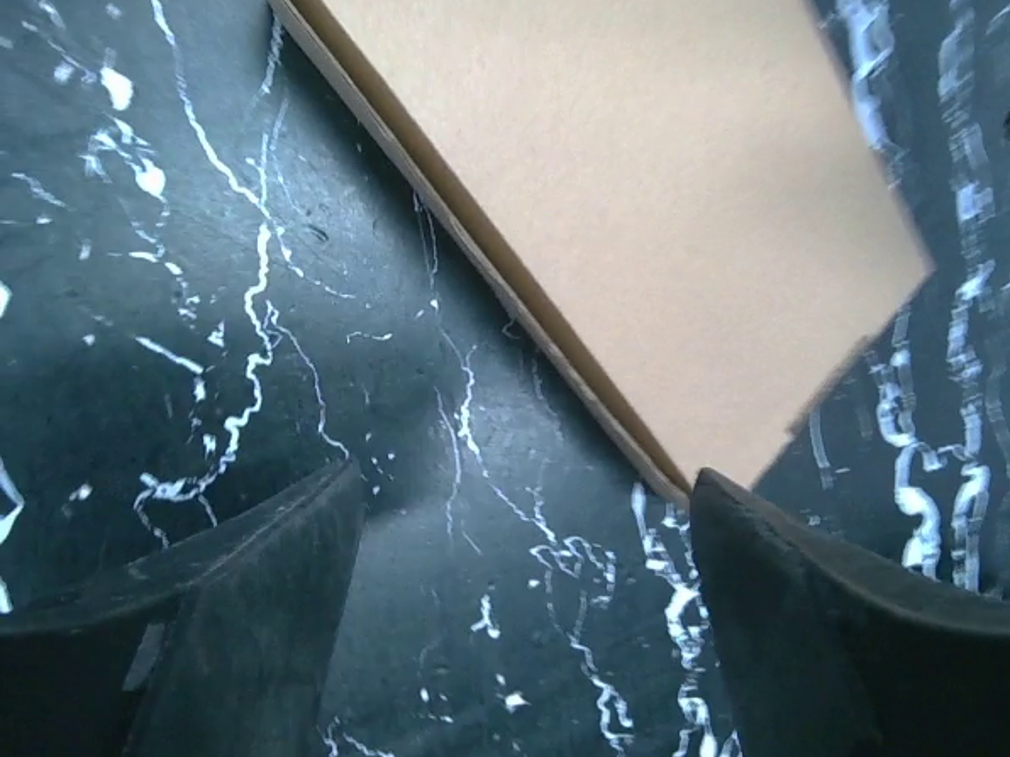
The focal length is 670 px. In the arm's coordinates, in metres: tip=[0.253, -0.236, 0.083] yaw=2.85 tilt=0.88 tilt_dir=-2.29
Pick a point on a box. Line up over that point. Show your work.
Box: at (644, 209)
Going straight down, the gripper lands at: (431, 439)
Offset right in the image ≈ 0.054 m
Offset up in the image ≈ 0.068 m
Image right, in the arm's axes = (cos(yaw), sin(yaw)) = (cos(2.85), sin(2.85)) = (-0.958, 0.287)
Image up, in the arm's axes = (-sin(yaw), cos(yaw)) = (-0.287, -0.958)
Move = offset right × image right + offset up × image up = 0.054 × (-0.958, 0.287) + 0.068 × (-0.287, -0.958) = (-0.071, -0.050) m
New position = tip + move = (0.253, -0.236) + (-0.071, -0.050) = (0.182, -0.286) m
Length of the move = √((-0.071)² + (-0.050)²) = 0.087 m
Already lined up (within 0.02 m)? 0.087 ≥ 0.02, so no
